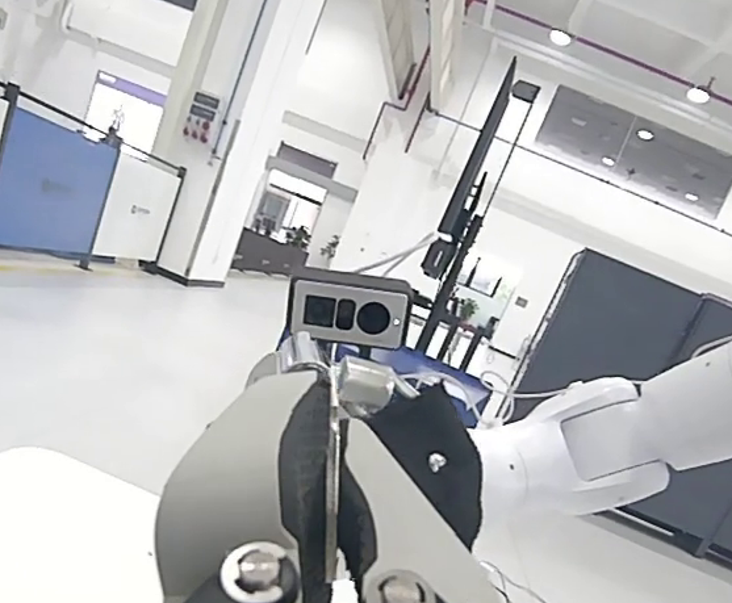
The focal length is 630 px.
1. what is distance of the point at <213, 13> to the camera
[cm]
537.6
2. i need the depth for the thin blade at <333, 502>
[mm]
113
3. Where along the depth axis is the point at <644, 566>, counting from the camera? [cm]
335.9
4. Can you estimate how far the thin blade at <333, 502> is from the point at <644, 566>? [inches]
153.1
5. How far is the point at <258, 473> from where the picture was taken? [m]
0.102
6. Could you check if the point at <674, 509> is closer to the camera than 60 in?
no
